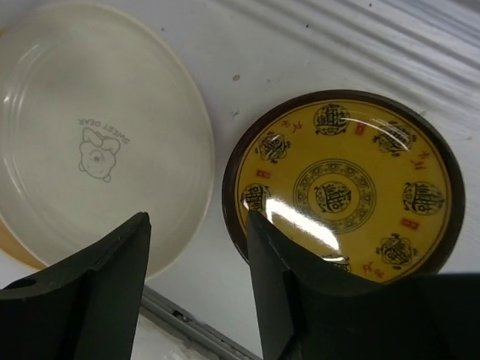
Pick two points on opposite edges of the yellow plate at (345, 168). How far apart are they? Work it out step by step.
Actual span: about 15.0 cm
Edge pixels: (228, 162), (463, 202)
Span in pixels = sqrt((463 - 228)^2 + (202 - 162)^2) = 238 px
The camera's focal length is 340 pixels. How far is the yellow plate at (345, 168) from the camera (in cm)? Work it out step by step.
Distance = focal length * actual span / span in pixels = 340 * 15.0 / 238 = 21.4 cm
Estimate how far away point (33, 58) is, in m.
0.265
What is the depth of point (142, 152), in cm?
26.7
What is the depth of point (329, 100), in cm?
21.1
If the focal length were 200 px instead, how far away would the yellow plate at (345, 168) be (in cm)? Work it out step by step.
Distance = focal length * actual span / span in pixels = 200 * 15.0 / 238 = 12.6 cm
